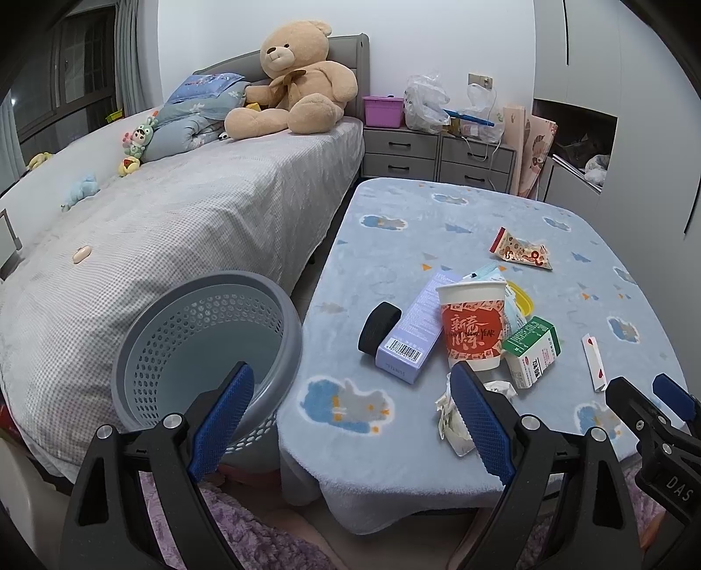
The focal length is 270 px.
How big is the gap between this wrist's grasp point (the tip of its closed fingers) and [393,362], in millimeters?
126

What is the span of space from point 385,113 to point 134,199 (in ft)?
4.449

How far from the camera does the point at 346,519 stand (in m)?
0.234

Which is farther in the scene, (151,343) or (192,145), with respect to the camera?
(192,145)

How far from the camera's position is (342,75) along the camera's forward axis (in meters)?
1.096

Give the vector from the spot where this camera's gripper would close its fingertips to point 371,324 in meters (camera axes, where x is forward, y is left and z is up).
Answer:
(0.125, -0.019, 0.011)

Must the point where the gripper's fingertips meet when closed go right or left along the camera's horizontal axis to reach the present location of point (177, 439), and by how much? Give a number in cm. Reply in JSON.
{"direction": "left", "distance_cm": 5.3}

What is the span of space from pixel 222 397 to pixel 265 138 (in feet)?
3.967

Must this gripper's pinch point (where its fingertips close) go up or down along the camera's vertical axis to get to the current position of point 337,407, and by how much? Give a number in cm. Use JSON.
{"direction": "down", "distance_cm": 6.6}

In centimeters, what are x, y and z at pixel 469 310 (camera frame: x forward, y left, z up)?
(22.3, -10.4, -1.0)

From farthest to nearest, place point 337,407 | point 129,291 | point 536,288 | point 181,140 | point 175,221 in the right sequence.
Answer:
1. point 181,140
2. point 175,221
3. point 536,288
4. point 129,291
5. point 337,407

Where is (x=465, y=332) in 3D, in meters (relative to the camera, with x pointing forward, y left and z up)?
(0.226, -0.102, -0.029)

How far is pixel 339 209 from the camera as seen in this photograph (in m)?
1.455

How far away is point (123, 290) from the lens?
292mm

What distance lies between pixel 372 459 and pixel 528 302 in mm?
284

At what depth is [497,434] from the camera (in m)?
0.067

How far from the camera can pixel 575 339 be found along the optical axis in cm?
27.7

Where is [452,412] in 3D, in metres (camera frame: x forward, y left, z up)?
(0.206, -0.086, -0.097)

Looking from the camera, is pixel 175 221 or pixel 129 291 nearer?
pixel 129 291

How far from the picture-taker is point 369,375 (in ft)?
0.867

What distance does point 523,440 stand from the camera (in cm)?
6.2

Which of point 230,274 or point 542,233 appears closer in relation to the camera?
point 230,274

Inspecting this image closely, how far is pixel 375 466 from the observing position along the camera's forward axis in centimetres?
19.6

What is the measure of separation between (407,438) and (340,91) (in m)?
1.522

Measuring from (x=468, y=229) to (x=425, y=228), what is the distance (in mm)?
90

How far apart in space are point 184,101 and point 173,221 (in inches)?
57.21

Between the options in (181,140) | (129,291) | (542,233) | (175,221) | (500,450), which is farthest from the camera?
(181,140)
